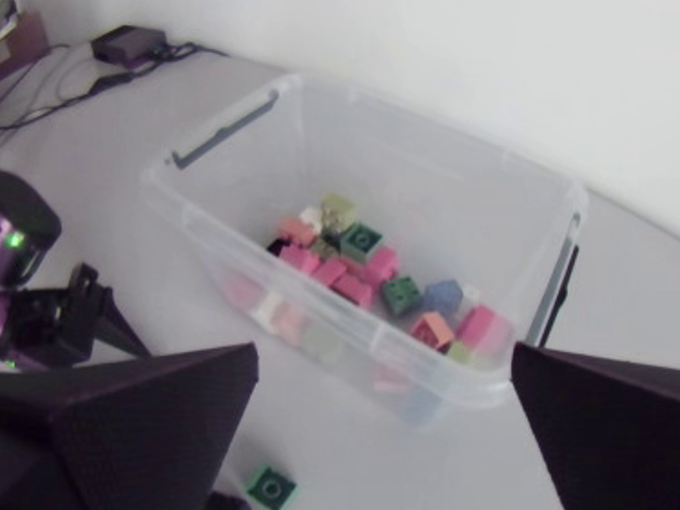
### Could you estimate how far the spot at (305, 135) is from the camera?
The camera is 39 centimetres from the spot at (305, 135).

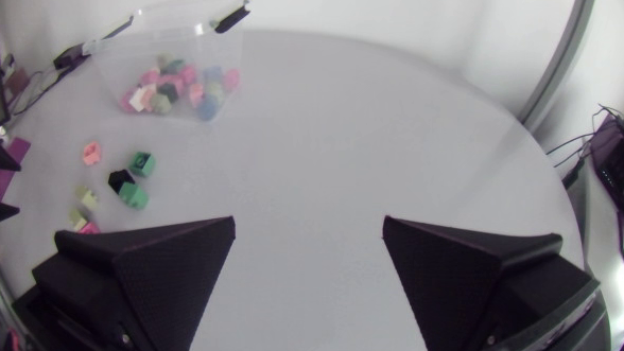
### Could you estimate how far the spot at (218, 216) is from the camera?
The camera is 28 centimetres from the spot at (218, 216).

